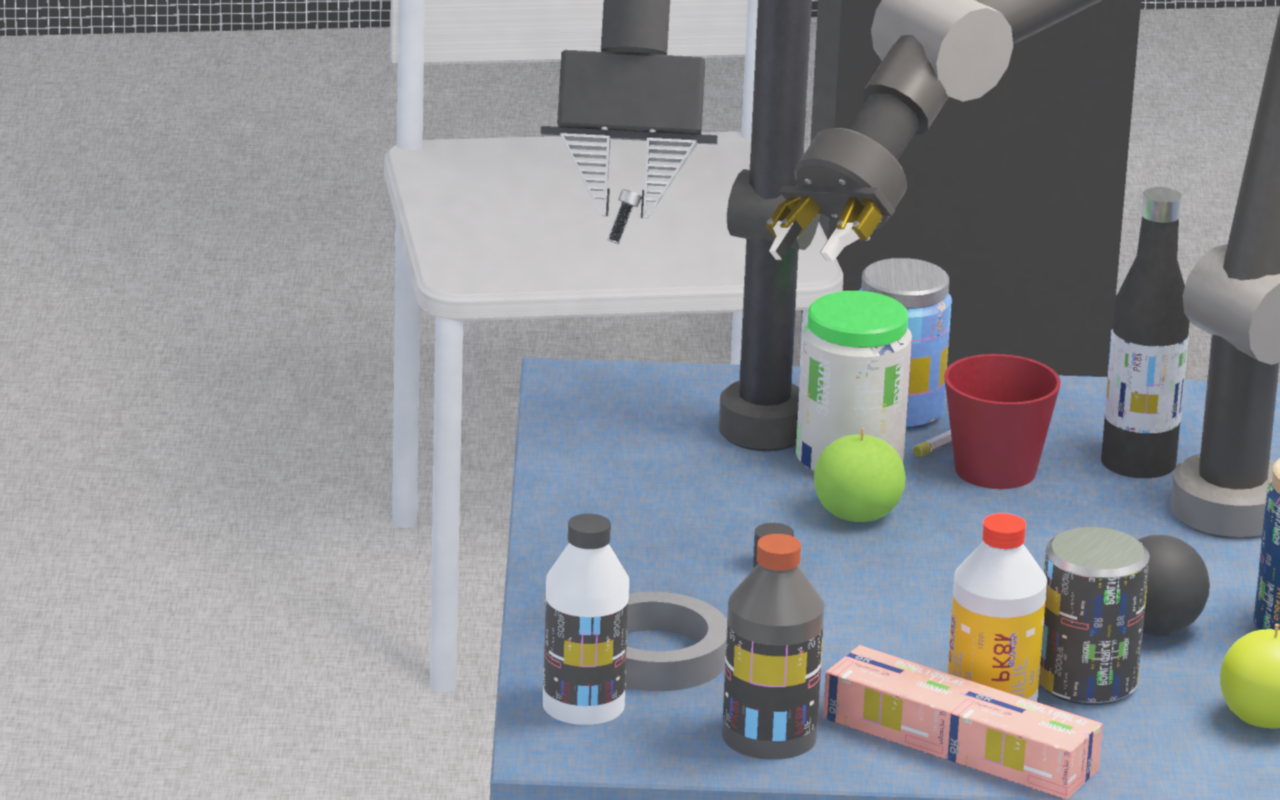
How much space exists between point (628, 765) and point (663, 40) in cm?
51.9

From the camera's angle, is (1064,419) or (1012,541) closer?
(1012,541)

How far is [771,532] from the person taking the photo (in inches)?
137.26

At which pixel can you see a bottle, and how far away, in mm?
(999,612), 3256 mm

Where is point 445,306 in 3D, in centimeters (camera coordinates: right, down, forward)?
(-19.7, -9.5, 467.7)

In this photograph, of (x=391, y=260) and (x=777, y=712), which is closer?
(x=777, y=712)

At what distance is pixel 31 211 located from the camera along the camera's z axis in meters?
5.979

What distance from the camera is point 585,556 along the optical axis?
323.0 centimetres

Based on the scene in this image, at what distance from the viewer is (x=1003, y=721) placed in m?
3.218

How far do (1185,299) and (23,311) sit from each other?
2464 mm

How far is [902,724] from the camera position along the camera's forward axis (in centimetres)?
325.4

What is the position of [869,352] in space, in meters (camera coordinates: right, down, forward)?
(0.178, -0.037, 3.582)

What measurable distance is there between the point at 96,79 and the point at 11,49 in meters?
0.166

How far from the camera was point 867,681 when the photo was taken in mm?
3263

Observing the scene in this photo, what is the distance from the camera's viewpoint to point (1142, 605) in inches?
130.17

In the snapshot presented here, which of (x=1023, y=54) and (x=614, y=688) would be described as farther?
(x=1023, y=54)

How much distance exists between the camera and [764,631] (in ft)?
10.478

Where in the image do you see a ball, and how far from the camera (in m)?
(1173, 585), 3.377 m

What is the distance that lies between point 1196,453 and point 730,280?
3.606ft
